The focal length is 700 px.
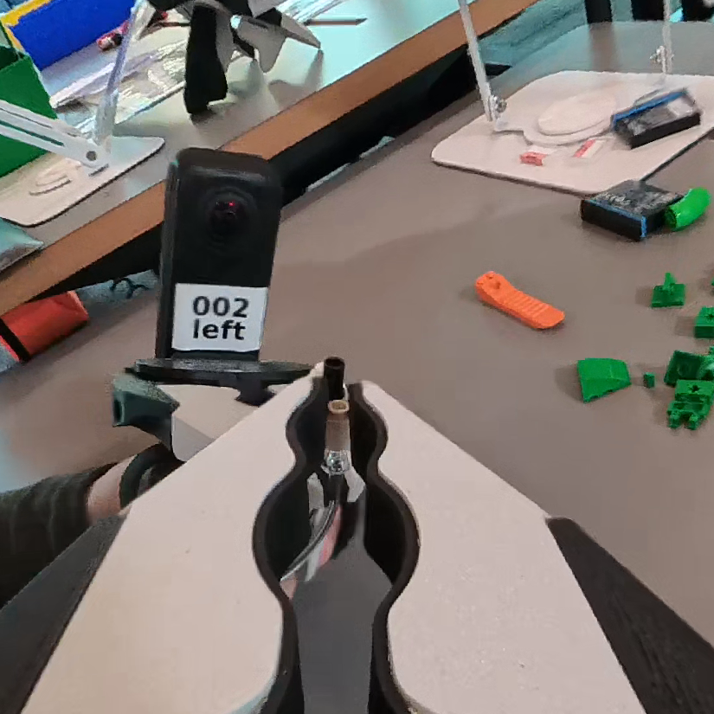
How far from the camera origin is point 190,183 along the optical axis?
0.274 m

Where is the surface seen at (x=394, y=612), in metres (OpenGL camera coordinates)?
(0.004, -0.030, -0.078)

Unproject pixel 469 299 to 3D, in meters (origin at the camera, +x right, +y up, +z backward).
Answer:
(0.073, 0.035, -0.474)

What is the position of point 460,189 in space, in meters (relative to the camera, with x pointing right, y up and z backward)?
(0.085, 0.133, -0.607)

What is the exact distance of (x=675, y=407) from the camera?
1.099 feet

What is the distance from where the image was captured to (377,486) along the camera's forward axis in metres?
0.101

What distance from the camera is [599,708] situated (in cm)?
6.7

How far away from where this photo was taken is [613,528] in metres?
0.296

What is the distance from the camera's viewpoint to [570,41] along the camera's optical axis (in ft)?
2.583

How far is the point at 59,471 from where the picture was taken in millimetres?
483

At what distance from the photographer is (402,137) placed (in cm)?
74.2

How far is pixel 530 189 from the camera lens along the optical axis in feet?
1.846
